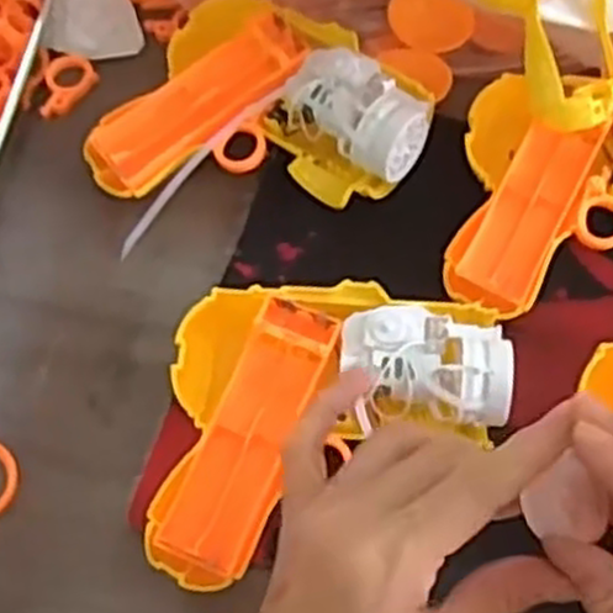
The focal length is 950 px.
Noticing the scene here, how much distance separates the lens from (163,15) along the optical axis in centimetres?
51.5

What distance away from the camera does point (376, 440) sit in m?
0.317

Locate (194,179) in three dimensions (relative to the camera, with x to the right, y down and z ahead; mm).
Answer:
(-52, -60, 447)

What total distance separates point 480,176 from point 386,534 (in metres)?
0.208

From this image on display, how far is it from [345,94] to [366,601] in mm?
242

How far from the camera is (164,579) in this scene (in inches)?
14.38

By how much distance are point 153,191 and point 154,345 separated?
0.074 m

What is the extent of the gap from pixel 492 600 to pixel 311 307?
14.2 cm

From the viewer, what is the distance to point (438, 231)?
0.433 meters

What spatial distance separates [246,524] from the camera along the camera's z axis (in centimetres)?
36.6

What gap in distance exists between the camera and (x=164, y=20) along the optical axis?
0.507 m

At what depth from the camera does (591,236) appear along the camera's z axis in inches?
16.16

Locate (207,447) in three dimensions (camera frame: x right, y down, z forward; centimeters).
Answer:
(-3.9, 5.6, 37.5)

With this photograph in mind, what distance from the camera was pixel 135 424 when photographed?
403 millimetres

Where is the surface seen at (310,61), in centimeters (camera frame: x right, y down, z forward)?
(0.2, -11.5, 44.5)

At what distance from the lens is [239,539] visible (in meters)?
0.364

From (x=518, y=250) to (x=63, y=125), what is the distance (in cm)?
23.5

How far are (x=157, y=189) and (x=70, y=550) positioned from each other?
0.168m
